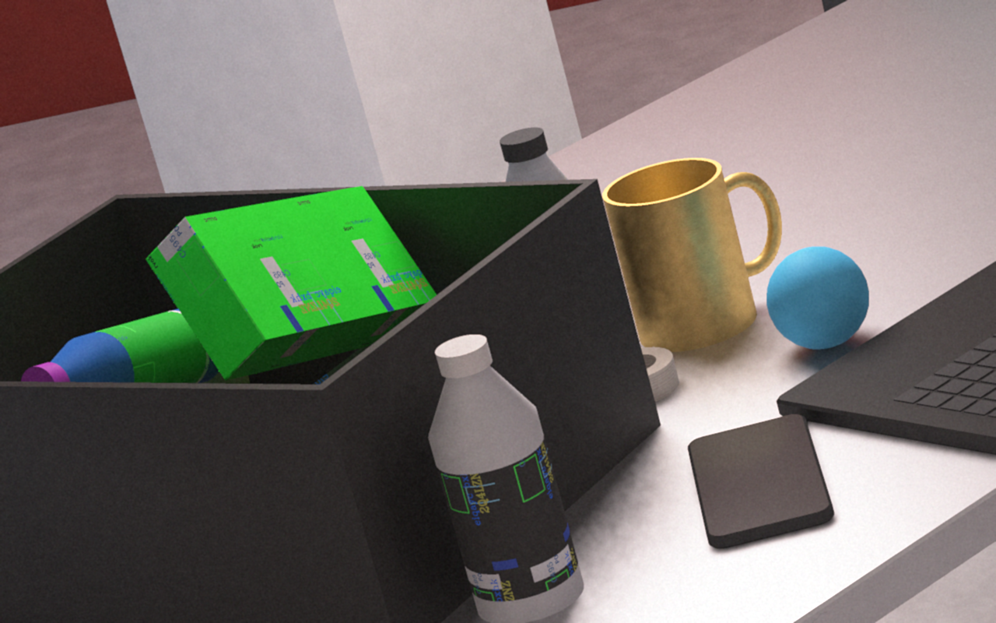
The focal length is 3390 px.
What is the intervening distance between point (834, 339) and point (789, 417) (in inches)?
4.16

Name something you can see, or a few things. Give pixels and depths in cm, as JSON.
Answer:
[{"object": "phone", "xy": [759, 481], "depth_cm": 201.6}, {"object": "bottle", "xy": [501, 491], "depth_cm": 190.8}]

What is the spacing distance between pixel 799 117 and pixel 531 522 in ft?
2.693

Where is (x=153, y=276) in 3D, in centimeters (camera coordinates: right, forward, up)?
(-23.7, 233.8, 2.4)

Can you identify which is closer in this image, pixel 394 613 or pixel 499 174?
pixel 394 613

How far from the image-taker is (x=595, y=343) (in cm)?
209.6

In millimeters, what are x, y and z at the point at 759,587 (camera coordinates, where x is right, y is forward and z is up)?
(147, 1902, -155)

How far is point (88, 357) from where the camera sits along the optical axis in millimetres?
2095

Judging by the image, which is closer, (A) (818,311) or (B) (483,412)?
(B) (483,412)

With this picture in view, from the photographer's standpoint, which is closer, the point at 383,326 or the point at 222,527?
the point at 222,527

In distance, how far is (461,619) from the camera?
1.963 metres

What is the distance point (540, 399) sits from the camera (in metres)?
2.048

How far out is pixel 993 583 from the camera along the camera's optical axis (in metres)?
3.353

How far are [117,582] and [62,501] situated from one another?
59mm

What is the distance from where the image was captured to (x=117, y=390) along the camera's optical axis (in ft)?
6.456

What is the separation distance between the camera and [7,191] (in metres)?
5.565

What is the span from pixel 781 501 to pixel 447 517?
196 mm

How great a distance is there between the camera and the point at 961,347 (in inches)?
83.37
